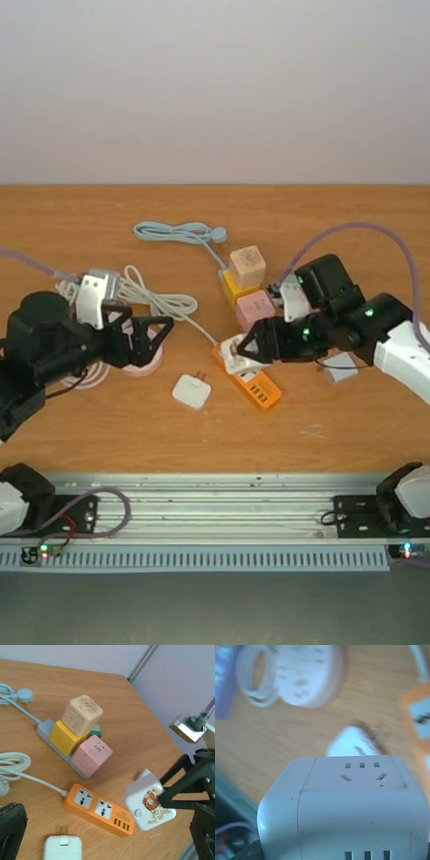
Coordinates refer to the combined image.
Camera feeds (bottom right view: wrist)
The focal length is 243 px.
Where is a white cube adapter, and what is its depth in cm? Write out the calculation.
Pixel: (344, 838)
Edge pixels: (259, 836), (428, 836)
Apparent size = 428 - 259 = 169 px
Physical size ≈ 5.5 cm
Distance = focal length · physical size / apparent size = 243 · 5.5 / 169 = 7.9 cm
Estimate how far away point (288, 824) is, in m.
0.076
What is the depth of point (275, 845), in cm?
7.8
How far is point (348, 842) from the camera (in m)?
0.077
